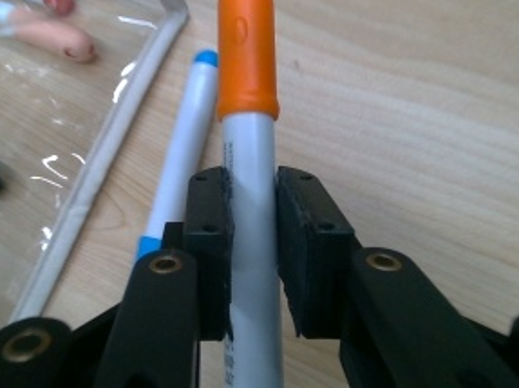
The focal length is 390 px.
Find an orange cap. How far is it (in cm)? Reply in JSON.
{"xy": [246, 44], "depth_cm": 10.9}
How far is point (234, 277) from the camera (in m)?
0.09
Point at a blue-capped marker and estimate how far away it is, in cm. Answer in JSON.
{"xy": [183, 152], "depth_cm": 16.9}
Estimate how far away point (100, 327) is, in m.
0.07
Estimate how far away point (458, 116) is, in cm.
16.9
